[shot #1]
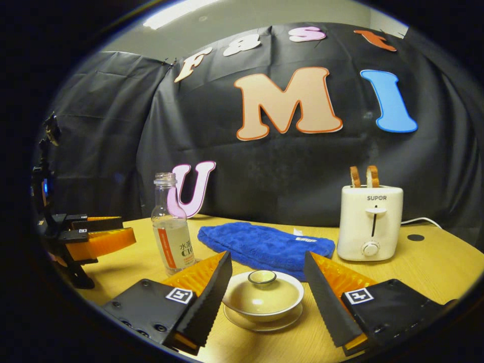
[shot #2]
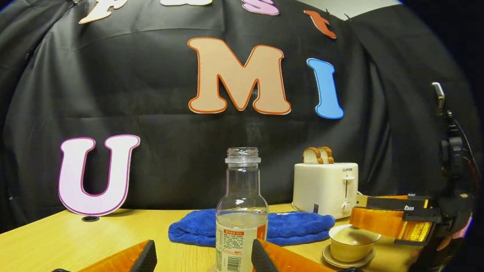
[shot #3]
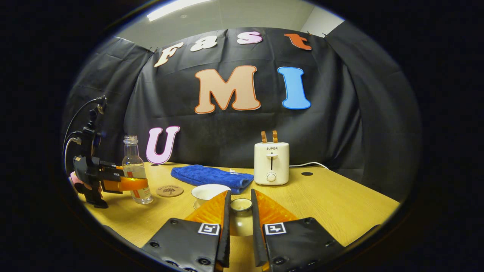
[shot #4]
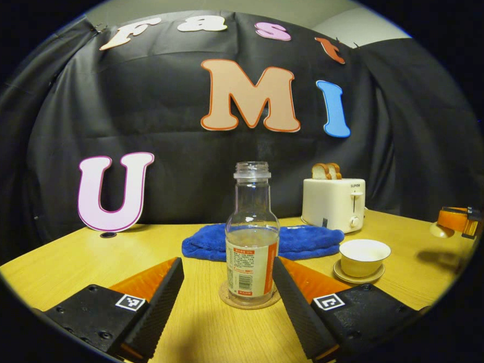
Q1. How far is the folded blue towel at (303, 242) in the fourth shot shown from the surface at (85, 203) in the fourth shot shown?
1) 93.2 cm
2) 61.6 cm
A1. 2) 61.6 cm

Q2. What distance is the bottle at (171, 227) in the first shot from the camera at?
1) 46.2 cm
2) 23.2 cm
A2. 2) 23.2 cm

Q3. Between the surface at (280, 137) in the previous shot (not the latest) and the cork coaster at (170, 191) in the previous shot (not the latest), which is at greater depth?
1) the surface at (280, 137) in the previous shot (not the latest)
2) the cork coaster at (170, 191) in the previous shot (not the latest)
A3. 1) the surface at (280, 137) in the previous shot (not the latest)

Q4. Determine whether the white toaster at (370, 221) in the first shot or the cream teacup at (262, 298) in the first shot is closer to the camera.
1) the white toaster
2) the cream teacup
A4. 2) the cream teacup

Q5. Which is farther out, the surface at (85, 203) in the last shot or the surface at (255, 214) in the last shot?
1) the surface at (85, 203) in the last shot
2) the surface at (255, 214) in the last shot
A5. 1) the surface at (85, 203) in the last shot

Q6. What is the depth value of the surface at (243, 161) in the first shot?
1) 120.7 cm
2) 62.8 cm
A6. 2) 62.8 cm

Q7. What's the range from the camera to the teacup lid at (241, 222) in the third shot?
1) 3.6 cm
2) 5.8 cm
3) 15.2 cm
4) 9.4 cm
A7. 4) 9.4 cm

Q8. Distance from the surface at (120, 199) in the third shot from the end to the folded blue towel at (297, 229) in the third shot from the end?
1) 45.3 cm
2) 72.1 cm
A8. 1) 45.3 cm

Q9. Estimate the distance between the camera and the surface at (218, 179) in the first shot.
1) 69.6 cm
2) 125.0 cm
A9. 1) 69.6 cm

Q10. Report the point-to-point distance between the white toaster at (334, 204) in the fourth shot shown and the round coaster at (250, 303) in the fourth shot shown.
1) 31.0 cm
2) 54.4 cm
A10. 1) 31.0 cm

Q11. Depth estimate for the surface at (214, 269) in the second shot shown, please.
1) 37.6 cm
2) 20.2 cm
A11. 2) 20.2 cm

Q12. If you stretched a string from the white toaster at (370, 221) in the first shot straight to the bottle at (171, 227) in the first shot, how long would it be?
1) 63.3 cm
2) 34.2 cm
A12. 2) 34.2 cm

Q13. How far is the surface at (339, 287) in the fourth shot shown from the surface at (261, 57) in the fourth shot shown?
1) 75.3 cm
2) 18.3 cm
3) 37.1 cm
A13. 1) 75.3 cm

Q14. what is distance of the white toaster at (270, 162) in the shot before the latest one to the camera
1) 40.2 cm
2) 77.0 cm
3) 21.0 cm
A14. 1) 40.2 cm

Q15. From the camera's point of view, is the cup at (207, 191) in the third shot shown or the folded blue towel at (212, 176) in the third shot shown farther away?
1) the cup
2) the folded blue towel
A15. 2) the folded blue towel

